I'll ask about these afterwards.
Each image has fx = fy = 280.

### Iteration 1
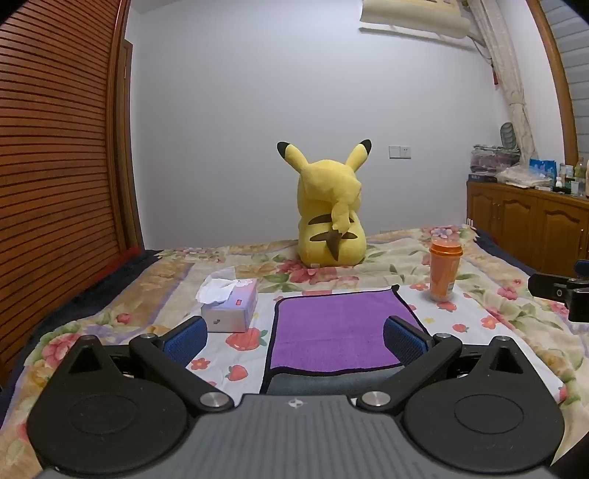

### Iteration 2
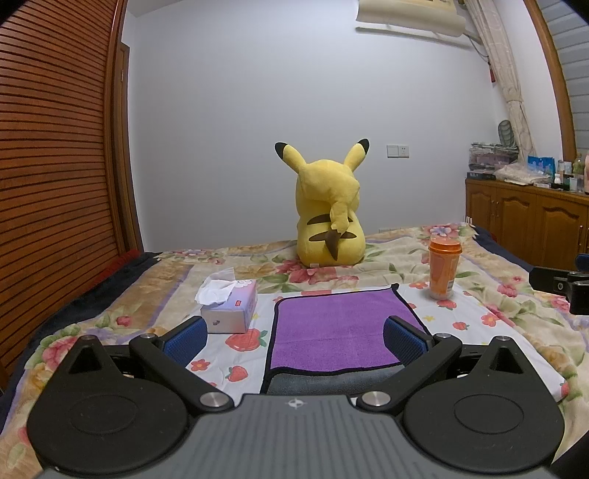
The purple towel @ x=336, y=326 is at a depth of 50.9 centimeters.
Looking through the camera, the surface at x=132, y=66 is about 148.0 centimeters away.
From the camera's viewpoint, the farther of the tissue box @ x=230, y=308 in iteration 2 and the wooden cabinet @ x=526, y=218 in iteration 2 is the wooden cabinet.
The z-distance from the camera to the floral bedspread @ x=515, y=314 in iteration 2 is 47.0 centimeters.
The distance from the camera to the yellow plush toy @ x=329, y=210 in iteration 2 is 86.7 centimeters.
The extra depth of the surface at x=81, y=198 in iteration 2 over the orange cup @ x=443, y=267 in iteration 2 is 10.1 centimeters.
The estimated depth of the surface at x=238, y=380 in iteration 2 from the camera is 37.8 centimeters.
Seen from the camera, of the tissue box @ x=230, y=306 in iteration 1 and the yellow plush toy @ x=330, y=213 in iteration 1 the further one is the yellow plush toy.
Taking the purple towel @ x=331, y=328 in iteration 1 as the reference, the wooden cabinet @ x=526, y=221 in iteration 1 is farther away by 66.7 centimeters.
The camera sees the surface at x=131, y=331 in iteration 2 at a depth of 51.7 centimeters.
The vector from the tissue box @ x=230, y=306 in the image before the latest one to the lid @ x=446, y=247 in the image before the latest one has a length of 47.2 centimeters.
